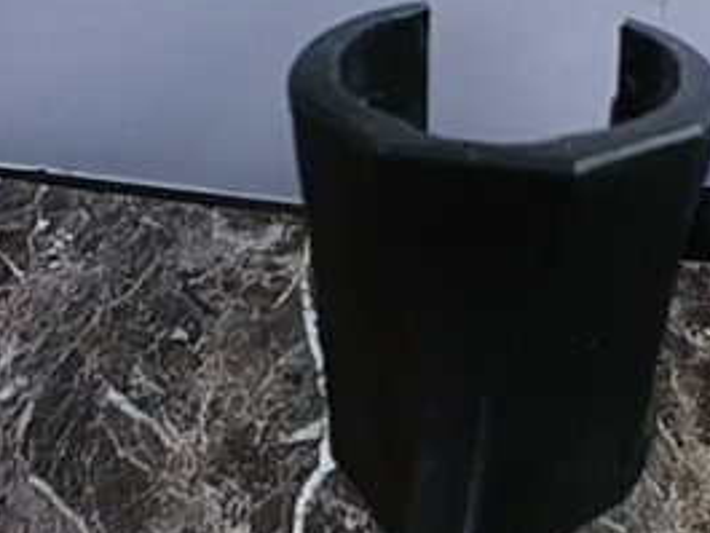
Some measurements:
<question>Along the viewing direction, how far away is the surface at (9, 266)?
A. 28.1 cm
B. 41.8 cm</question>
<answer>B</answer>
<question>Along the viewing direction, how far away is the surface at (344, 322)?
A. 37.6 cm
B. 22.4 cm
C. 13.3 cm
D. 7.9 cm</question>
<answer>D</answer>
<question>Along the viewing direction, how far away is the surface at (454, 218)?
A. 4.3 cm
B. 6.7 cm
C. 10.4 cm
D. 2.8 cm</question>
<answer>B</answer>
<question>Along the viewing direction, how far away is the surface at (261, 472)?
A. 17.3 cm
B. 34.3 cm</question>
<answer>B</answer>
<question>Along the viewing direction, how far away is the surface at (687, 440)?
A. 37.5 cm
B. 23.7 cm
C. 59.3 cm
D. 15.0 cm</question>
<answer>A</answer>
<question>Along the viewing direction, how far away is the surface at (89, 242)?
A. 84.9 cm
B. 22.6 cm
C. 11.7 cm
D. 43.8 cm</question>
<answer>D</answer>
